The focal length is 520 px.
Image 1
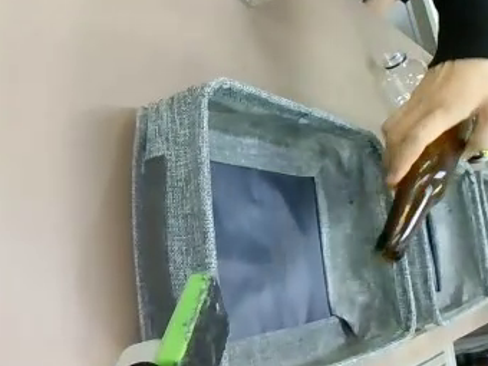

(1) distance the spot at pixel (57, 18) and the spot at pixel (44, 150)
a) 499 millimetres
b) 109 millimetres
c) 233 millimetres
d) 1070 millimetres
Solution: b
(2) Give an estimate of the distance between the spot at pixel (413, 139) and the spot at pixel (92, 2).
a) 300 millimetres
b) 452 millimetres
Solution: a
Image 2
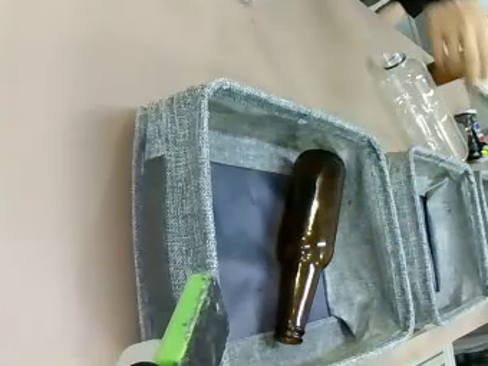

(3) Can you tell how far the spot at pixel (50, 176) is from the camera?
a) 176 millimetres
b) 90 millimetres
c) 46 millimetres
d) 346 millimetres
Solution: d
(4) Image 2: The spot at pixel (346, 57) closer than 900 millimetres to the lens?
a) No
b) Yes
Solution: b
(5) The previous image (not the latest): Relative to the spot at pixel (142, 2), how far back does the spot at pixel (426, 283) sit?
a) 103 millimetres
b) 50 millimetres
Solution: a
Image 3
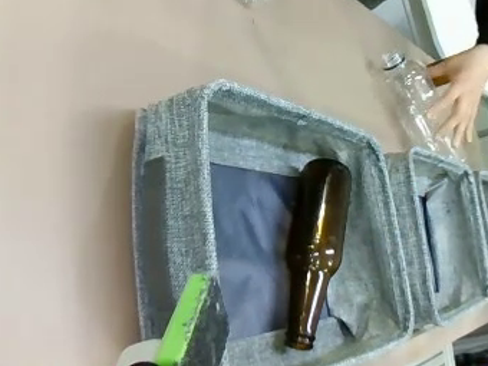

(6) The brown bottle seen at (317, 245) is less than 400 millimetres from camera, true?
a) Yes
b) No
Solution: b
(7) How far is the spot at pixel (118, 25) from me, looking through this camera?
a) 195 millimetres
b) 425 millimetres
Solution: b
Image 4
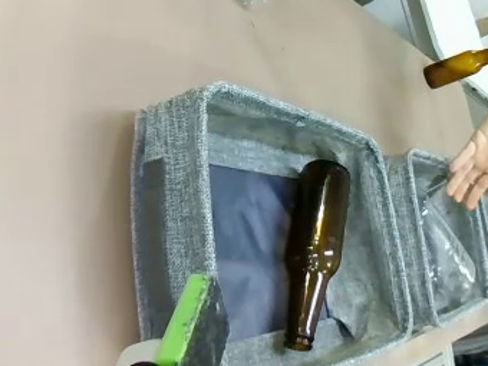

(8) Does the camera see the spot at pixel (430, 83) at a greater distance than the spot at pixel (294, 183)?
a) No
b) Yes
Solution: b
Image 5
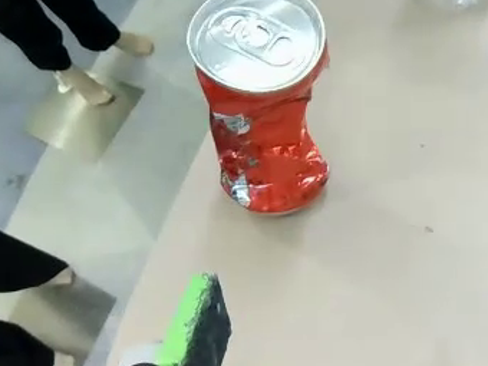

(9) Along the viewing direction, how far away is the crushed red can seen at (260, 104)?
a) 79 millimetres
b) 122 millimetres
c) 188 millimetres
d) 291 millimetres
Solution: c
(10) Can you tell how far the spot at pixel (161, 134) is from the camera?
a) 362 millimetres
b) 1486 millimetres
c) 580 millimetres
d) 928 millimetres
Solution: b
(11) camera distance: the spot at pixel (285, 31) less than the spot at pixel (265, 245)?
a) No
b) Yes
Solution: b
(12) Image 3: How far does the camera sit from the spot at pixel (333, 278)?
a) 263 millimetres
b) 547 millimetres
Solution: b
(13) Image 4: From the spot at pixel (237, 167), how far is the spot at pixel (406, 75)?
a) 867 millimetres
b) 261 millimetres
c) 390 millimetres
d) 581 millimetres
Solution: d
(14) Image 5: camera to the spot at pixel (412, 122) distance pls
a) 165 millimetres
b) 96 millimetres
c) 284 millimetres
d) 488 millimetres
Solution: c
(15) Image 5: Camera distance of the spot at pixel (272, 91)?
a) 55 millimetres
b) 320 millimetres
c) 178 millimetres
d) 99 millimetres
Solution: c
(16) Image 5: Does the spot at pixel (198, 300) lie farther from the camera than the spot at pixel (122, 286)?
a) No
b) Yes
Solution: a
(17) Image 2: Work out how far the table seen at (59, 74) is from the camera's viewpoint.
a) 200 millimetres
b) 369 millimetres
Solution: b
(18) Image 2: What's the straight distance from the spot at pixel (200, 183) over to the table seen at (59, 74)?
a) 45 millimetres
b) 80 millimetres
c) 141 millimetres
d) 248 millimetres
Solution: c
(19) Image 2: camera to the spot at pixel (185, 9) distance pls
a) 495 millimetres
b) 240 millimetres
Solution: a
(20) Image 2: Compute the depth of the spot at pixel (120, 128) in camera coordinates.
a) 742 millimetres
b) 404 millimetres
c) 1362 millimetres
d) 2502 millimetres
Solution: b
